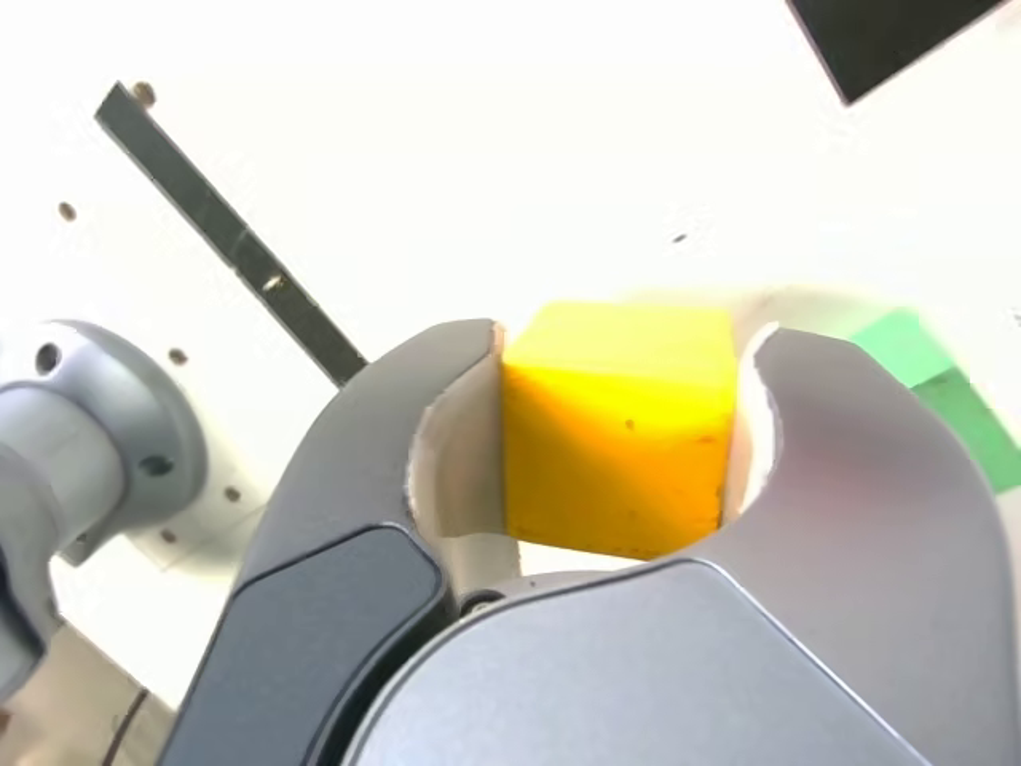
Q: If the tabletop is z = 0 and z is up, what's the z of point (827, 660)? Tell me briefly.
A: Its height is 15.2 cm.
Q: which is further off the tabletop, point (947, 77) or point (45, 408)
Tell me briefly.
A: It's point (45, 408).
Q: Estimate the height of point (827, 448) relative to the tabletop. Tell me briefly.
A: It's 12.4 cm up.
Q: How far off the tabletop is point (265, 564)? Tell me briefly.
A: Its height is 14.8 cm.
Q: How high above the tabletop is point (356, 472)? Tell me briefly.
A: Its height is 13.4 cm.
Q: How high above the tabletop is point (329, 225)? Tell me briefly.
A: It's 0.0 cm up.
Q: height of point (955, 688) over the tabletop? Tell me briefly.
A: It's 15.3 cm up.
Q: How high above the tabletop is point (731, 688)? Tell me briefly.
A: It's 15.6 cm up.
